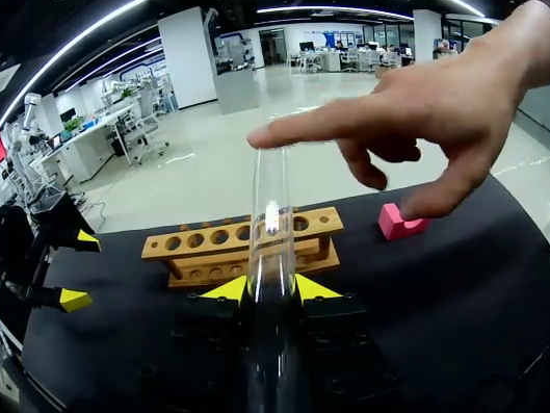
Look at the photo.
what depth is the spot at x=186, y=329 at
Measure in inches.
Its depth is about 2.6 inches.
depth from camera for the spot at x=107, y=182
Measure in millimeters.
Somewhere near 2344 millimeters.
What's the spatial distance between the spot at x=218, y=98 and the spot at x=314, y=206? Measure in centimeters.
Roughly 356.8 centimeters in a straight line.
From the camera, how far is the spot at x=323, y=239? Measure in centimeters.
Approximately 25.4 centimeters.
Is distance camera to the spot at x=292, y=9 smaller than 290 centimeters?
No.
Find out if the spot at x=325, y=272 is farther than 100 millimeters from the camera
Yes.
